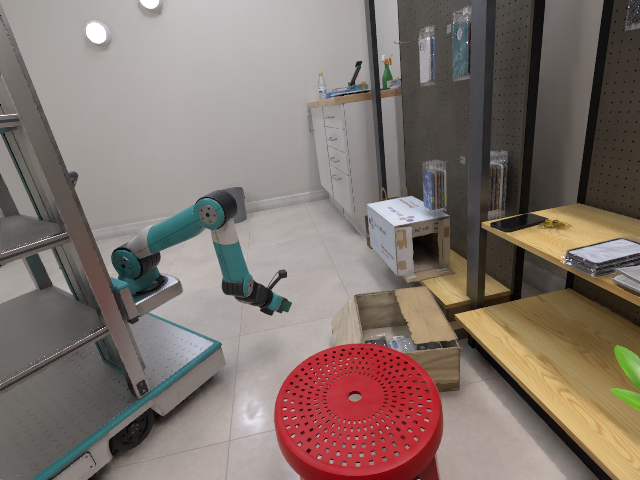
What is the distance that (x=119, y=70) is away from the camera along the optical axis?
2702mm

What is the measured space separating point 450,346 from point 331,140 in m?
1.520

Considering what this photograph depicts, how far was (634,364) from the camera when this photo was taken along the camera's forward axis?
34.7 cm

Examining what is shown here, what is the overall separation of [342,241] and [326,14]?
191.9 cm

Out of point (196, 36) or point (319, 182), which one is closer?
point (196, 36)

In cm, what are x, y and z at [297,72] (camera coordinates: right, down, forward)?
(-18.9, -140.7, 292.7)

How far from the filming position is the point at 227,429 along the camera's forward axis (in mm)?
1023

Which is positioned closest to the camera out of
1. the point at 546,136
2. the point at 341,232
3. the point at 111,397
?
the point at 111,397

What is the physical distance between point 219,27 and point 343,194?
1.692 metres

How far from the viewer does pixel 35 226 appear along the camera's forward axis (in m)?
0.904

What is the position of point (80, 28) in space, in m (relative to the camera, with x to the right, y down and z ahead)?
(-1.768, -1.561, 2.572)

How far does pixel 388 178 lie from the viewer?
2.166 meters

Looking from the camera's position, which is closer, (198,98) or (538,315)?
(538,315)

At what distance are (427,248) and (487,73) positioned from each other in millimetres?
880

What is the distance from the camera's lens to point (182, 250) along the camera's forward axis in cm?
253.1

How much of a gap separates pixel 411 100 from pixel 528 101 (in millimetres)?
800

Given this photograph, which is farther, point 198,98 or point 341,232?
point 198,98

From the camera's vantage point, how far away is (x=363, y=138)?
205.6 cm

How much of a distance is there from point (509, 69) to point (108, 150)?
2.953 meters

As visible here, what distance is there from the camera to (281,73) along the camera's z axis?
290.8 cm

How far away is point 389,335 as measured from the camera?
1.315 m

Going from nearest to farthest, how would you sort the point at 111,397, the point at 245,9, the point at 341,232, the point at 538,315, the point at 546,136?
1. the point at 111,397
2. the point at 538,315
3. the point at 546,136
4. the point at 341,232
5. the point at 245,9

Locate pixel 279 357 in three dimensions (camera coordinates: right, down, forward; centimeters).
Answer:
(-15.0, 43.5, 129.0)
